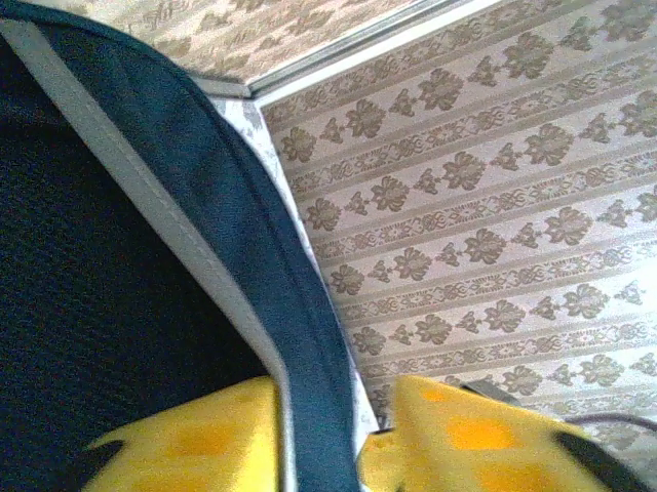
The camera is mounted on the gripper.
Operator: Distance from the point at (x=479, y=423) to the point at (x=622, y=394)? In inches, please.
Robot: Approximately 33.9in.
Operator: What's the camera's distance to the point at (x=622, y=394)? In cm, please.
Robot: 72.5cm from the camera.
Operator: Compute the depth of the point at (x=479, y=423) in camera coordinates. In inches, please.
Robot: 2.8in, roughly.
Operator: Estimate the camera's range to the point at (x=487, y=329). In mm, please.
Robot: 760mm.
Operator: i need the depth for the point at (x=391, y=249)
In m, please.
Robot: Depth: 0.767m.
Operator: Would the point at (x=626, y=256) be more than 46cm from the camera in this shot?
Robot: yes
